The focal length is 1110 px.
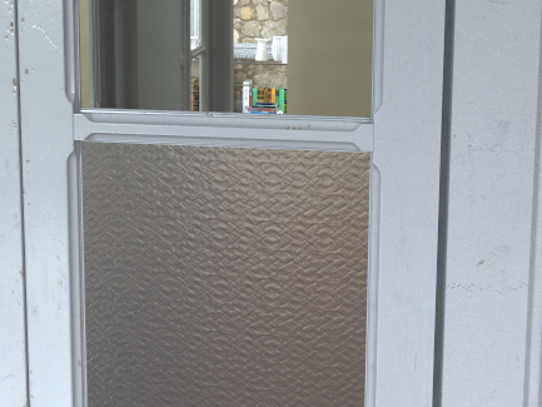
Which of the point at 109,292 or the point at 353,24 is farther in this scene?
the point at 109,292

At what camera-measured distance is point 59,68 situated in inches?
52.2

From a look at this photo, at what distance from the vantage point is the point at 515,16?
1.22 metres

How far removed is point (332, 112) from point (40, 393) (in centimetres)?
53

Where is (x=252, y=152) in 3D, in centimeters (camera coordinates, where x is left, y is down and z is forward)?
(2, -6, 134)

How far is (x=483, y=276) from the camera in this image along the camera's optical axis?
1.31m

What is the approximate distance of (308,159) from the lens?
1.33 meters

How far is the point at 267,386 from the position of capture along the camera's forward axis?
4.63 ft

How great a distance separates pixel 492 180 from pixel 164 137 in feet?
1.28

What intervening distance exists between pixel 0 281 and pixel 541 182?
26.6 inches

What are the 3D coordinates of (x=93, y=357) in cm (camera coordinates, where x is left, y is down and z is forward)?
(23, 20, 144)

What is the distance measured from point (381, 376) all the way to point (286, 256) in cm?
18

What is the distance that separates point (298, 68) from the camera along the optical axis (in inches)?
51.2

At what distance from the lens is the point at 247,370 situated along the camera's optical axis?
1.41m

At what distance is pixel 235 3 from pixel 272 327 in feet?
1.32

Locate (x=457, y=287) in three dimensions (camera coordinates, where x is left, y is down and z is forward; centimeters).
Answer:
(-22, 10, 131)

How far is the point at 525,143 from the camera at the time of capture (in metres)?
1.26

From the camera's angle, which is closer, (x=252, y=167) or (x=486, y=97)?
(x=486, y=97)

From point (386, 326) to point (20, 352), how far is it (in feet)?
1.53

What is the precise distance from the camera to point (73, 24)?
132cm

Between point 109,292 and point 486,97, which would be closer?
point 486,97
